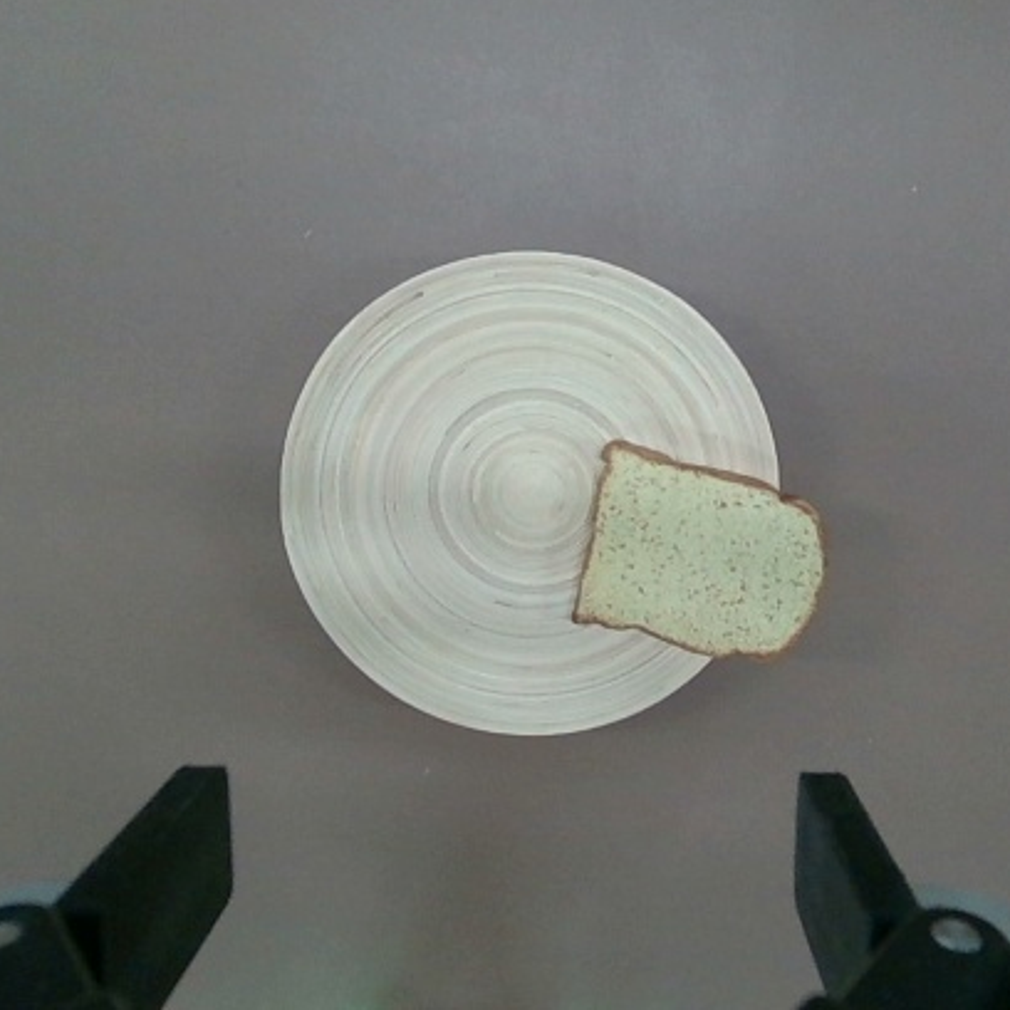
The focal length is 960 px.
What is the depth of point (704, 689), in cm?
63.9
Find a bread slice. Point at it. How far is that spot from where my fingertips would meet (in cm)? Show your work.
Where the fingertips would meet: pixel (519, 789), depth ≈ 16.4 cm
Bread slice: pixel (706, 563), depth ≈ 57.1 cm
Forward = object depth - fingertip depth = 57.1 - 16.4 = 40.7 cm
Right of the fingertips ≈ 8.6 cm
Down from the fingertips ≈ 1.9 cm
Total distance = √(forward² + right² + down²) = √(40.7² + 8.6² + 1.9²) = 41.6 cm
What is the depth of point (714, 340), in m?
0.565
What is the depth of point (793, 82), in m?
0.573
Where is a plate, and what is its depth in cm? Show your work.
Position in the image: (454, 422)
Opposite edges: (430, 714), (606, 267)
Size in pixels = √((606 - 430)² + (714 - 267)²) = 480 px
True size ≈ 29.6 cm
Distance = focal length · true size / size in pixels = 960 · 29.6 / 480 = 59.2 cm
